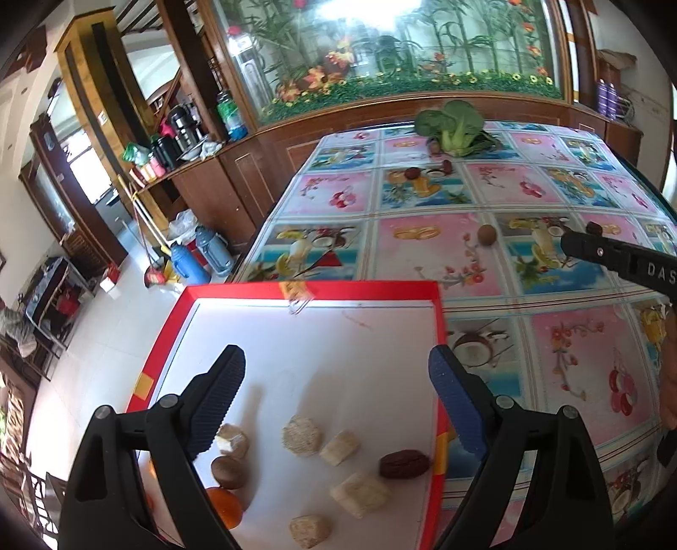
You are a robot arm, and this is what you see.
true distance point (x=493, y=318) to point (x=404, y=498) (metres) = 0.153
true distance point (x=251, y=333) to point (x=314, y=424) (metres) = 0.113
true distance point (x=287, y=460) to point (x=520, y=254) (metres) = 0.278
